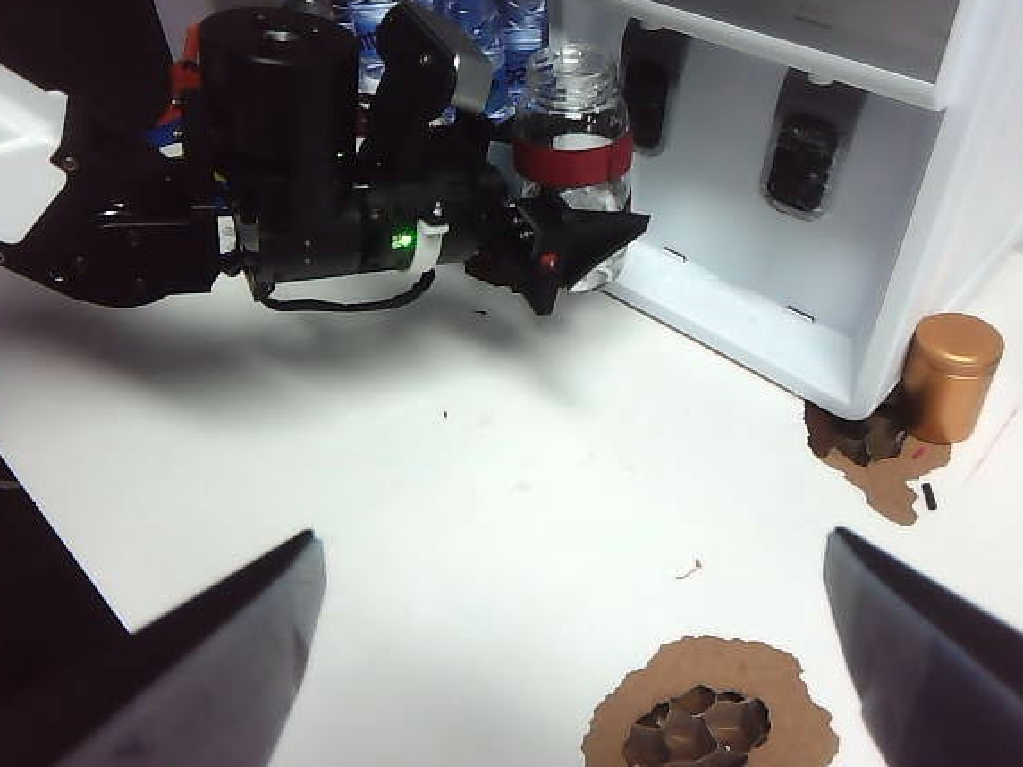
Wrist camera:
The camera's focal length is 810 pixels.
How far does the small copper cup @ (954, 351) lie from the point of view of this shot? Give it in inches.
Its depth is about 18.4 in.
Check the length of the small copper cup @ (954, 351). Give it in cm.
That's around 7.9 cm.
